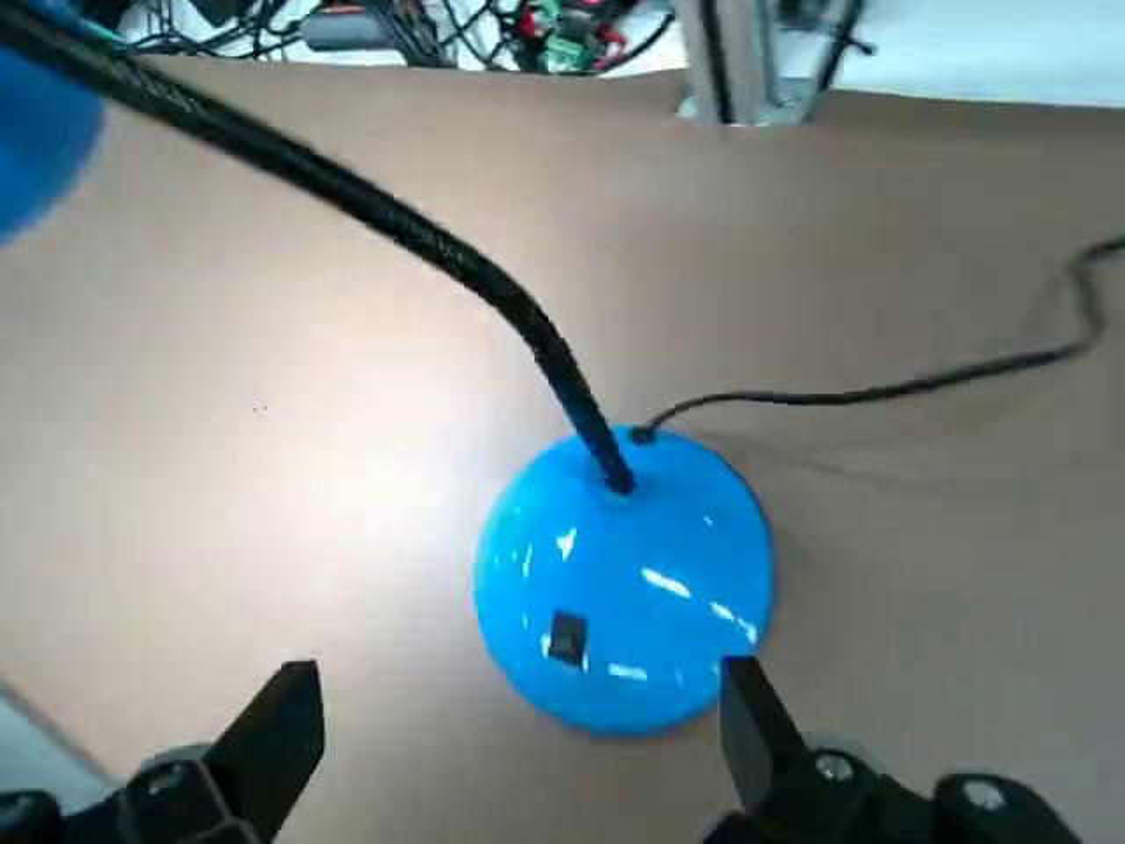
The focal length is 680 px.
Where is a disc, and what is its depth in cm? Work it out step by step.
Position in the image: (616, 598)
Edges: (624, 428), (624, 734)
Apparent size = 734 − 428 = 306 px
Actual size ≈ 13.6 cm
Distance from the camera = focal length × actual size ÷ apparent size = 680 × 13.6 ÷ 306 = 30.2 cm
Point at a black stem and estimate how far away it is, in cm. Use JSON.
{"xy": [32, 34], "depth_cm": 11.2}
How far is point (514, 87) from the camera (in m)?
0.48
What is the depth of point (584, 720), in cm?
28.4
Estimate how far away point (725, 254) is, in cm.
36.6
